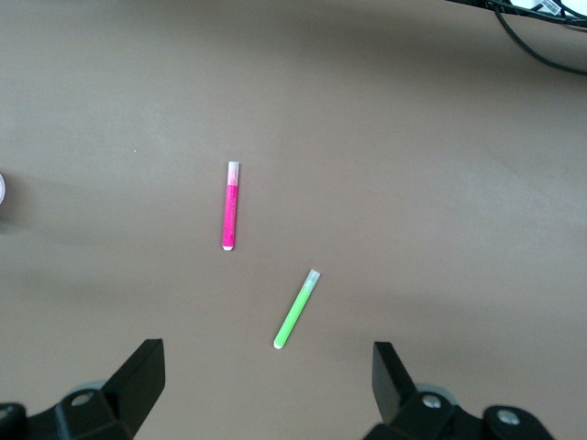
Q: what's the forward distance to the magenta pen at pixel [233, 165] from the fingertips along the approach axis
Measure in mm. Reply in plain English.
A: The axial distance from the jaws to the magenta pen at pixel [233, 165] is 382 millimeters.
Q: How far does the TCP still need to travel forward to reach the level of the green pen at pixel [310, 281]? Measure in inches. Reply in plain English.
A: Measured along the approach axis, the fingertips are short of the green pen at pixel [310, 281] by 14.4 inches.
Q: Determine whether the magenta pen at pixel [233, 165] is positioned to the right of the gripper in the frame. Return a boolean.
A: false
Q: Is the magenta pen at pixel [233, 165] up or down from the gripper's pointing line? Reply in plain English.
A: In the gripper frame, the vertical direction toward the magenta pen at pixel [233, 165] is up.
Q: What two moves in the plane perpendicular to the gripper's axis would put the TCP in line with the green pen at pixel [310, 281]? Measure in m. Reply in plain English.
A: Aligning the claw with the green pen at pixel [310, 281] in the gripper's frame takes 0.036 meters right and 0.074 meters down.
